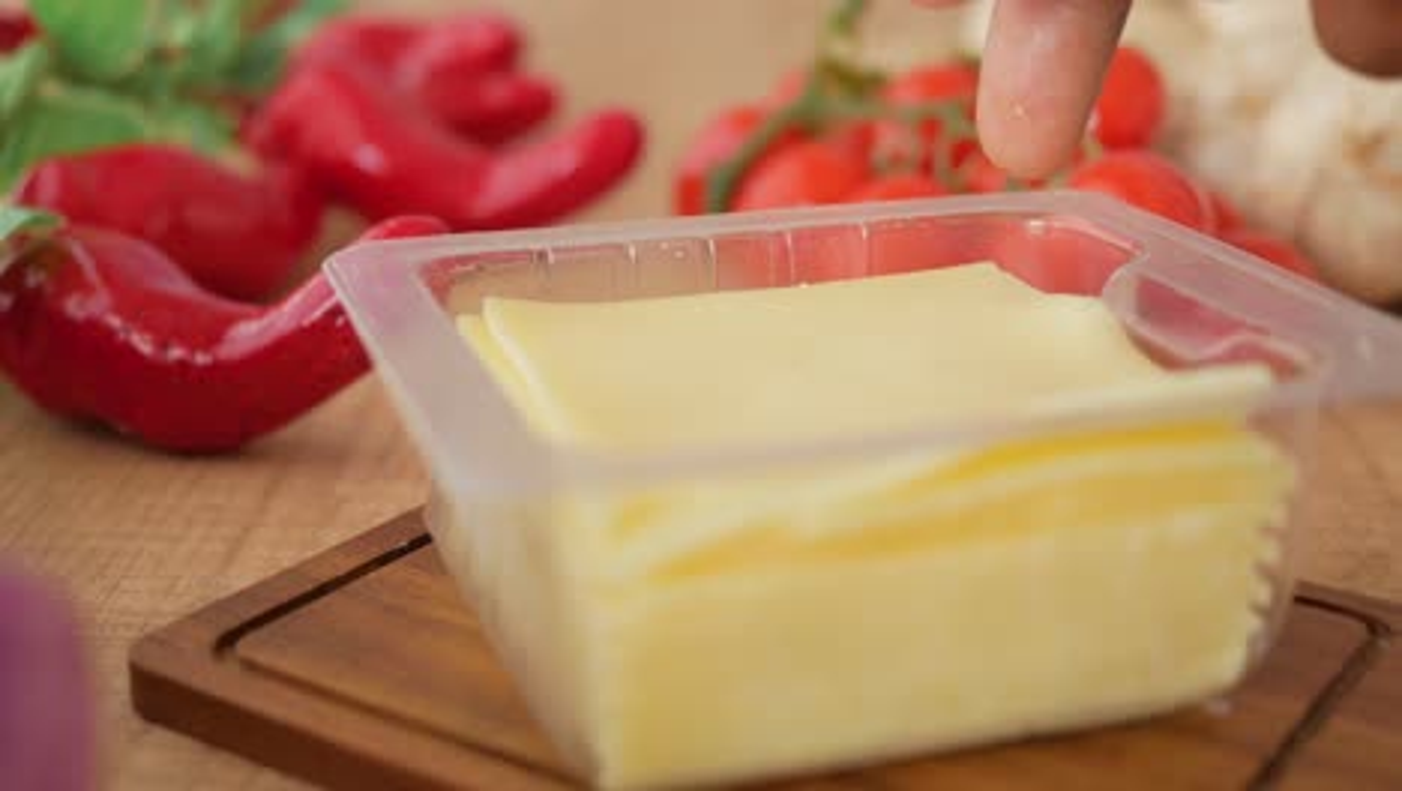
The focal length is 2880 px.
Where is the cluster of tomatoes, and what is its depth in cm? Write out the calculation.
Pixel: (945, 151)
Edges: (693, 139), (1310, 265)
Size in the image = √((1310 − 693)² + (265 − 139)²) = 630 px
Actual size ≈ 12.3 cm
Distance from the camera = focal length × actual size / size in the image = 2880 × 12.3 / 630 = 56.2 cm
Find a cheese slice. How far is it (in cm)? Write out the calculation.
Pixel: (816, 361)
Edges: (492, 367), (1259, 373)
Size in the image = √((1259 − 492)² + (373 − 367)²) = 767 px
Actual size ≈ 10.6 cm
Distance from the camera = focal length × actual size / size in the image = 2880 × 10.6 / 767 = 39.8 cm
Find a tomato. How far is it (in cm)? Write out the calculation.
Pixel: (1148, 187)
Edges: (1082, 166), (1211, 211)
Size in the image = √((1211 − 1082)² + (211 − 166)²) = 137 px
Actual size ≈ 2.4 cm
Distance from the camera = focal length × actual size / size in the image = 2880 × 2.4 / 137 = 50.5 cm
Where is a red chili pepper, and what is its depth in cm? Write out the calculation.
Pixel: (432, 157)
Edges: (250, 127), (612, 184)
Size in the image = √((612 − 250)² + (184 − 127)²) = 366 px
Actual size ≈ 7.8 cm
Distance from the camera = focal length × actual size / size in the image = 2880 × 7.8 / 366 = 61.4 cm
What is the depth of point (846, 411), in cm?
38.3
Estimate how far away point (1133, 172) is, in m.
0.51
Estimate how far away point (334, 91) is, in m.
0.62
